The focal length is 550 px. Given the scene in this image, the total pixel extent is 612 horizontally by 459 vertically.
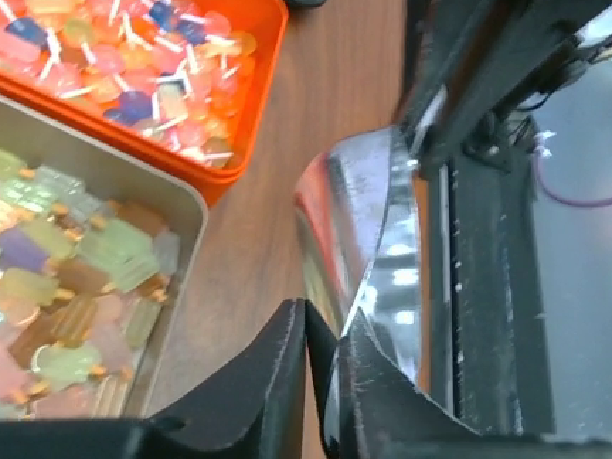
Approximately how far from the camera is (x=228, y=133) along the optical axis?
0.423 m

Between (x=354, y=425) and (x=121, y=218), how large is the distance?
0.299 m

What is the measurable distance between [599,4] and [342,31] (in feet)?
1.427

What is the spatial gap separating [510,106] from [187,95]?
1.206 ft

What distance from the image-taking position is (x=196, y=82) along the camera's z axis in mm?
421

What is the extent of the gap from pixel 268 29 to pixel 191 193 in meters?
0.194

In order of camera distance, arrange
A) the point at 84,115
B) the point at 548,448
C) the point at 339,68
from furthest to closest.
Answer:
the point at 339,68 > the point at 84,115 > the point at 548,448

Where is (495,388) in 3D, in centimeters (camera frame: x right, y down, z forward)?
(16.1, 13.6, 45.9)

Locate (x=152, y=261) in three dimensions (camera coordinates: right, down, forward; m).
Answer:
(-0.092, 0.019, 0.344)

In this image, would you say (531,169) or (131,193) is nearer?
(131,193)

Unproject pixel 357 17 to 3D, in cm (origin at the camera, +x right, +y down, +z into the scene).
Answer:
(5.6, -22.6, 58.4)

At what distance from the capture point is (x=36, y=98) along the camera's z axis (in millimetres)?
303

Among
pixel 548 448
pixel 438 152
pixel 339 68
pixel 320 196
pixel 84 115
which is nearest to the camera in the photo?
pixel 548 448

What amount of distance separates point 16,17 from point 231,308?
231mm

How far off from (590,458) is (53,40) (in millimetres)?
412

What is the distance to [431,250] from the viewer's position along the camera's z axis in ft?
1.629

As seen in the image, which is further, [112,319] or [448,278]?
[448,278]

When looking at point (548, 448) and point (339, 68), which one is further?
point (339, 68)

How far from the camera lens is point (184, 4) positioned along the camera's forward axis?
448 mm

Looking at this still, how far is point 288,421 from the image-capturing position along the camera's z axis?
10.5 centimetres

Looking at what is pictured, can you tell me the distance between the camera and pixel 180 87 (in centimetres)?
41.2

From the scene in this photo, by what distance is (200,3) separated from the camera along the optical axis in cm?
45.4

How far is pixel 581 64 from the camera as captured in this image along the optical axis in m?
0.518
